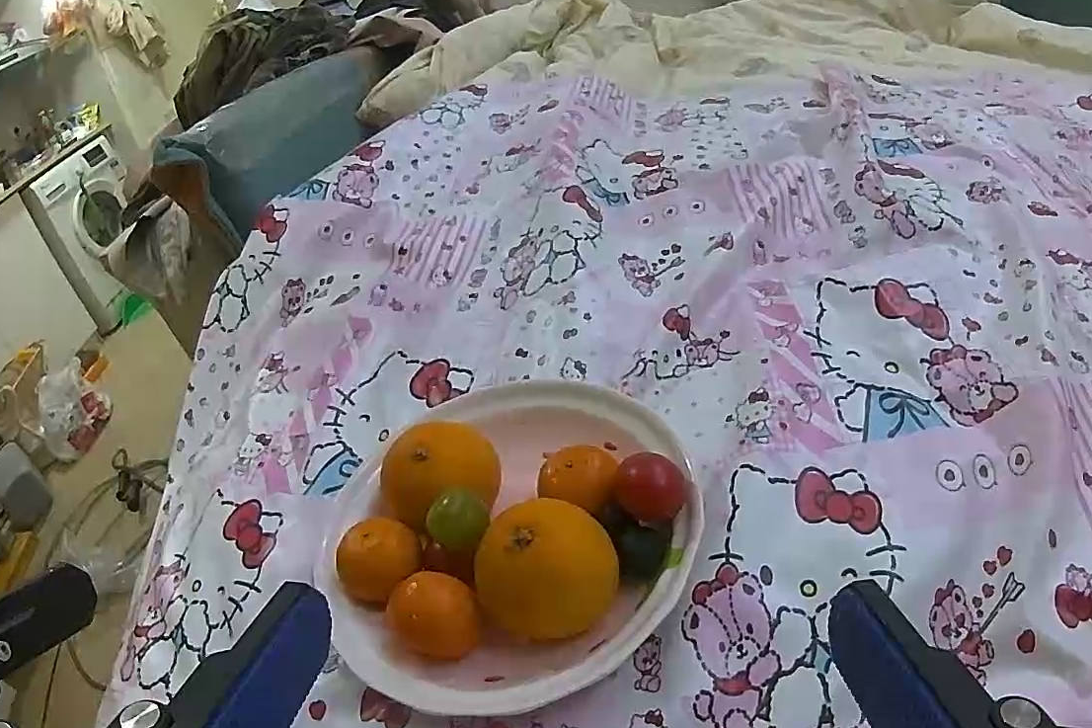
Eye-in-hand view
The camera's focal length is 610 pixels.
1. In the photo, is the bed cover at (950, 232) right or left of the white plate at (506, 691)?
right
2. Looking at the bed cover at (950, 232), would the white plate at (506, 691) have to come closer to the camera or go farther from it to end up there?
farther
3. What vertical direction in the picture is the bed cover at (950, 232) from the green tomato at (458, 519), up or down?
up
